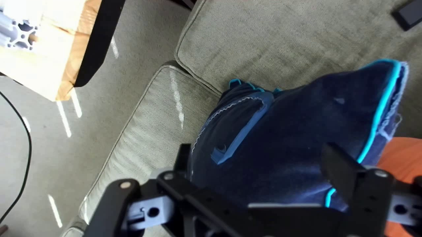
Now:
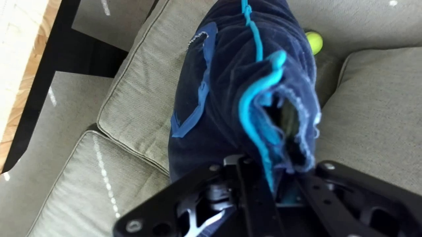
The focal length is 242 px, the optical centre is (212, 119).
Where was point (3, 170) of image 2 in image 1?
[77, 81]
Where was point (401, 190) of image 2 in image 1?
on the gripper
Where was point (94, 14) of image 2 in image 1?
out of view
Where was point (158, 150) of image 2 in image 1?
hidden
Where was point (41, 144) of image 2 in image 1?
[102, 100]
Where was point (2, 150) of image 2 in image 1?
[78, 47]
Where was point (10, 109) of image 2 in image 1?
out of view
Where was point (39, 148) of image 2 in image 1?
[99, 104]
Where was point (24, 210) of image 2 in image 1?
[84, 168]
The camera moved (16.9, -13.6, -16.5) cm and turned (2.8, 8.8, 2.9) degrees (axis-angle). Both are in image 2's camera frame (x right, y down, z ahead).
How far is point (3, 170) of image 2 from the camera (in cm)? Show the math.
Same point in image 1: (77, 81)
Lens distortion: small
Without the rotation = (77, 81) rotated by (-2.8, -8.8, -2.9) degrees = (23, 98)
Disparity in y = 98 - 170 = -72 px
Pixels from centre = 98 - 119 = -21 px
Depth = (focal length × move down - pixels from centre × move ahead) / disparity = (242 × (-13.6) - (-21) × (-16.5)) / (-72) = (-3291.2 - 346.5) / (-72) = -3637.7 / (-72) = 50.5 cm
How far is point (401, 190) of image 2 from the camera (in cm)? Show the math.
Same point in image 1: it moves with the camera, so can't triangulate
Depth ≈ 10.2 cm
